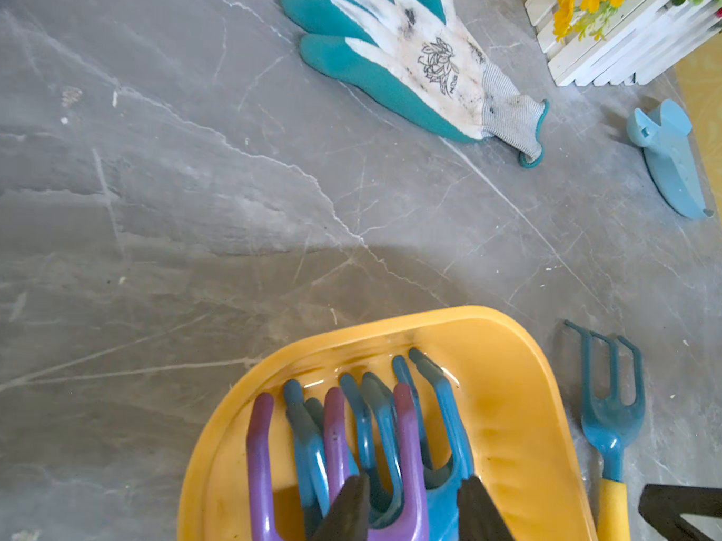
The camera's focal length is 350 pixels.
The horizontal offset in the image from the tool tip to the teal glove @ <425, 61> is 1.3 cm to the right.
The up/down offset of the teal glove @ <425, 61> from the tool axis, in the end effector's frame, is 11.5 cm up.
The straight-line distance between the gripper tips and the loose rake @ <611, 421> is 23.1 cm.
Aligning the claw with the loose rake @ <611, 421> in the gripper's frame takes 15.3 cm to the right and 11.0 cm down.
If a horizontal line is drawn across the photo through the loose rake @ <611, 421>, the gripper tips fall below it.
